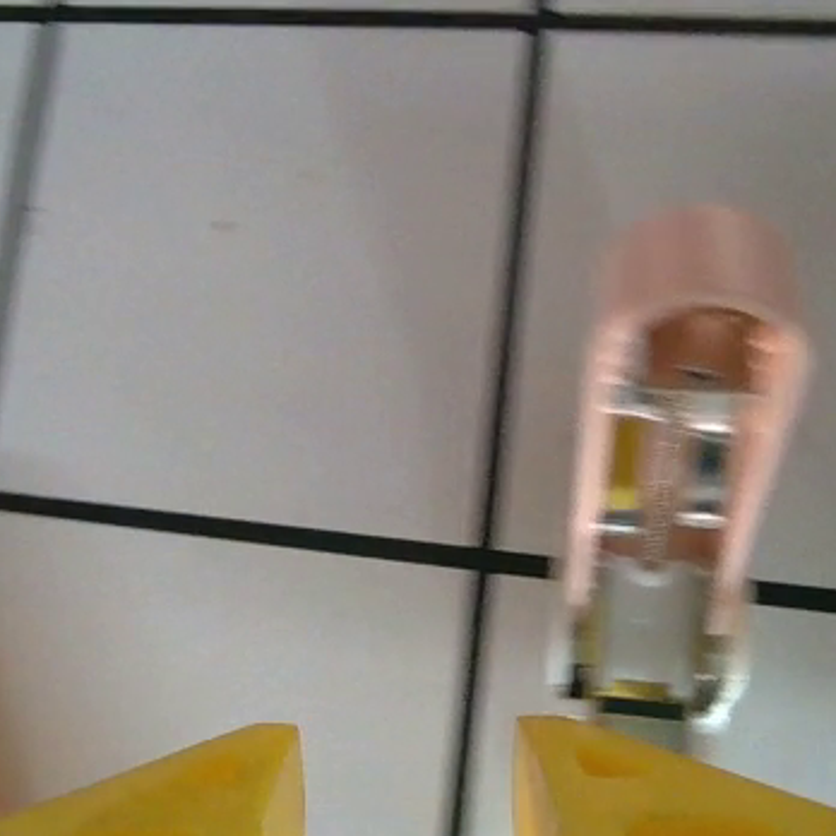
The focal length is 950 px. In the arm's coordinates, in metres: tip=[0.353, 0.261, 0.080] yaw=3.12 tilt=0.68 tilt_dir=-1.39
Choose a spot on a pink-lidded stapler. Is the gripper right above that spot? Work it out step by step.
Pink-lidded stapler: at (697, 351)
Spot straight below the gripper: (471, 704)
Offset right in the picture ≈ 0.032 m
Offset up in the picture ≈ 0.043 m
Picture right, in the arm's axes = (cos(yaw), sin(yaw)) = (cos(3.12), sin(3.12)) = (-1.000, 0.022)
Picture up, in the arm's axes = (-sin(yaw), cos(yaw)) = (-0.022, -1.000)
Move = offset right × picture right + offset up × picture up = 0.032 × (-1.000, 0.022) + 0.043 × (-0.022, -1.000) = (-0.033, -0.042) m
Target = tip + move = (0.353, 0.261) + (-0.033, -0.042) = (0.320, 0.219) m
Distance to move = √((-0.033)² + (-0.042)²) = 0.053 m
Lined up (within 0.02 m)? 0.053 ≥ 0.02, so no
